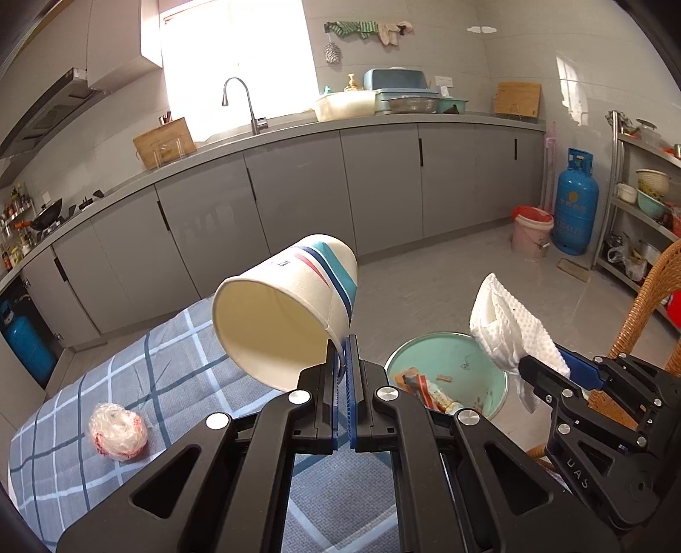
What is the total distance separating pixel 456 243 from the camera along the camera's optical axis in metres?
1.493

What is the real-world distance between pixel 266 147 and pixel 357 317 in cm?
82.1

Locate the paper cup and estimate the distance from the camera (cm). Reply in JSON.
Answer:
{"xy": [285, 306], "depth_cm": 15.2}

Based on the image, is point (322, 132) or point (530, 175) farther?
point (530, 175)

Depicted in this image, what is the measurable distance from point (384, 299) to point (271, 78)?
4.767 ft

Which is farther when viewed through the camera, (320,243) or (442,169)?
(442,169)

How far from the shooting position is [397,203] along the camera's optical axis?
1.280 meters

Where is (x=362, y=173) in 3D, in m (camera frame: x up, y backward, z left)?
(0.489, -1.147, -0.116)

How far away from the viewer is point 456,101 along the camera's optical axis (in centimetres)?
121.5

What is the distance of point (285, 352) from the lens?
0.146 meters

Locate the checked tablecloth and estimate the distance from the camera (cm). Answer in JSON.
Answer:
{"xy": [169, 383], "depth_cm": 32.3}

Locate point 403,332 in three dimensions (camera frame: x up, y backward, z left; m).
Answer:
(-0.211, -1.004, -0.262)

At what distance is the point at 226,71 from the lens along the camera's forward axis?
3.660ft

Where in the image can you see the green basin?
(489, 357)

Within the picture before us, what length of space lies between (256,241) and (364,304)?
0.573 meters

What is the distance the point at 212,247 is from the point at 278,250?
317 mm

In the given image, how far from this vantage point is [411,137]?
43.71 inches

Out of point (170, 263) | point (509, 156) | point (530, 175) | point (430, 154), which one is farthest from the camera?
point (530, 175)

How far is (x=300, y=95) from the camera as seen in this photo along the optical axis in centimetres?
133.0

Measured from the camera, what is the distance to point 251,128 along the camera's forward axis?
1333 millimetres
